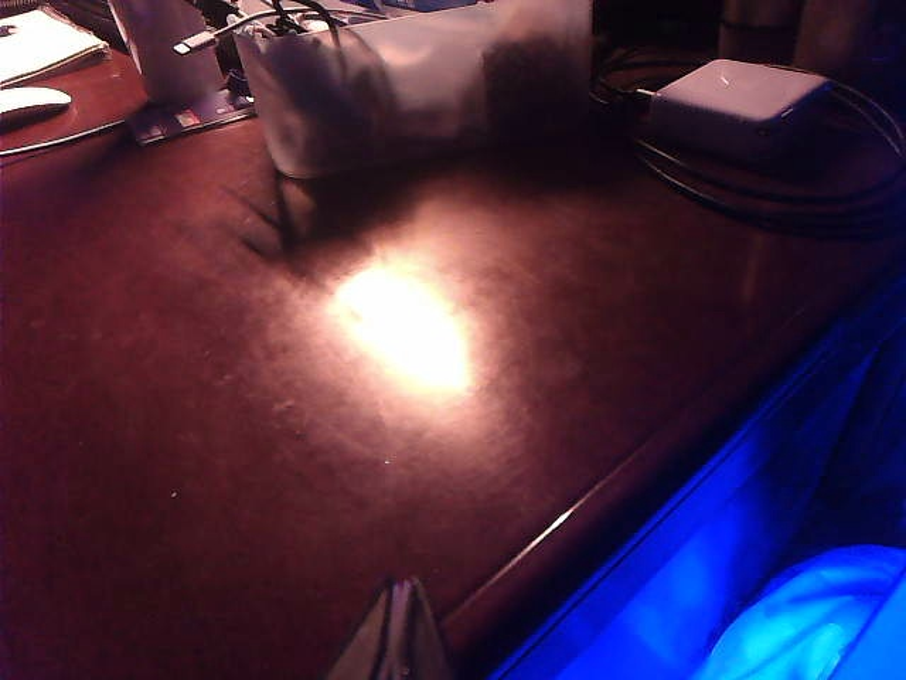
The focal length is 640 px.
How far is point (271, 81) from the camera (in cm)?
38.0
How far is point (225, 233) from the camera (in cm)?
37.1
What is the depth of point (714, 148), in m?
0.379
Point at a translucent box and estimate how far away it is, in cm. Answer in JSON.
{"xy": [426, 84], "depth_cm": 39.3}
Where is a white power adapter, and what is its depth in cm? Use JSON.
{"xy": [731, 109], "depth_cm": 36.9}
